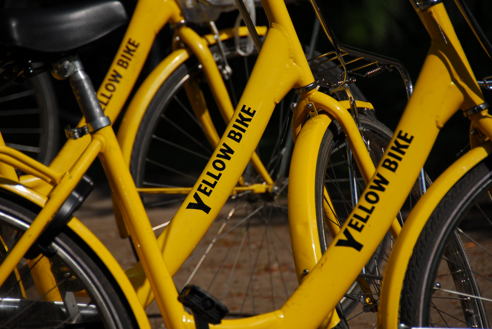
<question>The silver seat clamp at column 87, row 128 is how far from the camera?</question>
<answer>about 109.4 centimeters</answer>
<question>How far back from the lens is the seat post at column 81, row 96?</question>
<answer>about 110.1 centimeters</answer>
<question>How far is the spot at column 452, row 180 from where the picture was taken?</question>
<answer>about 111.7 centimeters</answer>
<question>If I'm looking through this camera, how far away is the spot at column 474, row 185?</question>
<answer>about 111.4 centimeters</answer>
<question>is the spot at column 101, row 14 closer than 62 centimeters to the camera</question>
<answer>no</answer>
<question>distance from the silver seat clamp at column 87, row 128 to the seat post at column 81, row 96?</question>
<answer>about 5.4 centimeters</answer>
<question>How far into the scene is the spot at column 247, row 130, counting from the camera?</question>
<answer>about 124.6 centimeters</answer>
